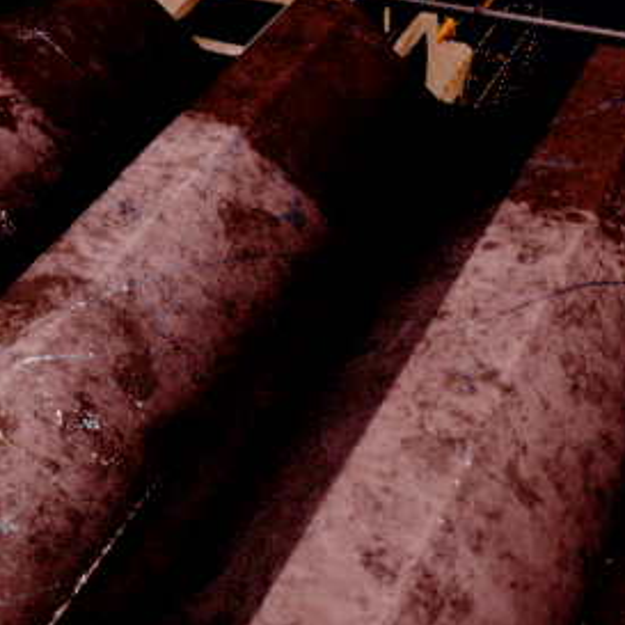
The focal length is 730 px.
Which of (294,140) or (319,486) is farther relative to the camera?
(294,140)

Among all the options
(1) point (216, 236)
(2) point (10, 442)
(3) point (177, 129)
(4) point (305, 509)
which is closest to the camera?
(4) point (305, 509)

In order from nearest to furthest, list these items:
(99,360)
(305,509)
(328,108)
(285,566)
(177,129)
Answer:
(285,566) → (305,509) → (99,360) → (177,129) → (328,108)

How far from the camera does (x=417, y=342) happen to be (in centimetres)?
81

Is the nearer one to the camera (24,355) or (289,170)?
(24,355)

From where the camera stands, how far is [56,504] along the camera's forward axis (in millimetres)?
809

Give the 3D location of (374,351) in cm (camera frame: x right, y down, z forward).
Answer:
(7, 5, 87)

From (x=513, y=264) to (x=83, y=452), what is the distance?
1.80 ft

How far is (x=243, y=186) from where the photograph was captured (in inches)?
42.2

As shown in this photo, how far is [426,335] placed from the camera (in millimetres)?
809

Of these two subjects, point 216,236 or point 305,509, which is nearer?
point 305,509

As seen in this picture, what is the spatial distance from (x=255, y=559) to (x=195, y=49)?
3.73 feet

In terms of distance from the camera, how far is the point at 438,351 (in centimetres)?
79

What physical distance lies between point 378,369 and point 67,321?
0.38 m

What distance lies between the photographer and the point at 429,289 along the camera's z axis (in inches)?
35.2

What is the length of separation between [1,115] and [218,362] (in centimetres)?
64

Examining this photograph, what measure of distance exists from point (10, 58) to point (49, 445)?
79 centimetres

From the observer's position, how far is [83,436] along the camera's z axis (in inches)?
33.4

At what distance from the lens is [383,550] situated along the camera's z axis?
65 cm

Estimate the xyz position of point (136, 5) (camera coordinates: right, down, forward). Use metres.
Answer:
(-0.34, -0.57, 1.48)

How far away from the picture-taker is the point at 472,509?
689mm

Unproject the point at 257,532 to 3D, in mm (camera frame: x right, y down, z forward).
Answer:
(-57, 228, 730)

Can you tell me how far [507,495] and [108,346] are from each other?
19.7 inches
